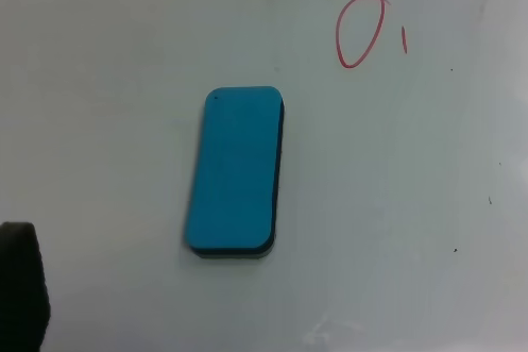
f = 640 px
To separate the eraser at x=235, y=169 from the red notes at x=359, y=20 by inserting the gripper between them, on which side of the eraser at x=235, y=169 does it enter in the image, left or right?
Right.
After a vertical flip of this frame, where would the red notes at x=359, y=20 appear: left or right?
Right.
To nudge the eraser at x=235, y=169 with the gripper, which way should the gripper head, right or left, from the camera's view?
Left.
